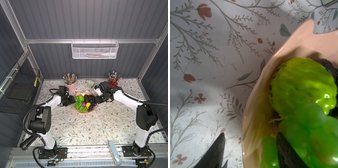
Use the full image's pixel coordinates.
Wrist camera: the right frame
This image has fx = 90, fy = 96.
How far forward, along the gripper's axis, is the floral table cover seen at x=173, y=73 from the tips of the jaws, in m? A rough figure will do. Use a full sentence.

The forward distance from the fingertips along the gripper's pointing direction to the floral table cover seen at x=173, y=73 is 0.04 m.

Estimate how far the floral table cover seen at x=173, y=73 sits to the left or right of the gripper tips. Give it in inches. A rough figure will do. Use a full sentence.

Seen from the wrist camera, the floral table cover seen at x=173, y=73 is offset from the fingertips by 3 in to the left.

